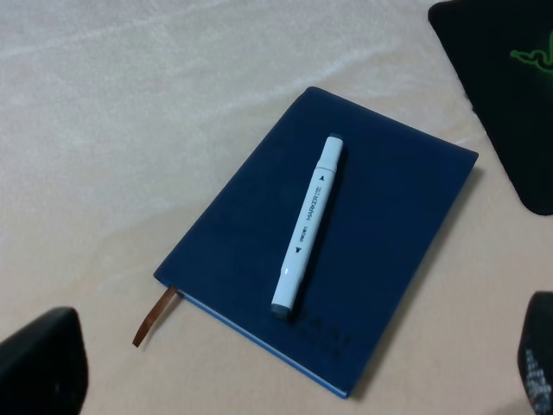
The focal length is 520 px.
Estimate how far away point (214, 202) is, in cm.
38.7
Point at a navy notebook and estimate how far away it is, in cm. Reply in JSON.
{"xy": [400, 176], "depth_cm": 39.6}
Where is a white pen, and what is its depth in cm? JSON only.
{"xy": [296, 258], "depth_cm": 34.8}
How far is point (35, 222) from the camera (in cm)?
39.0
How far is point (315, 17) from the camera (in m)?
0.50
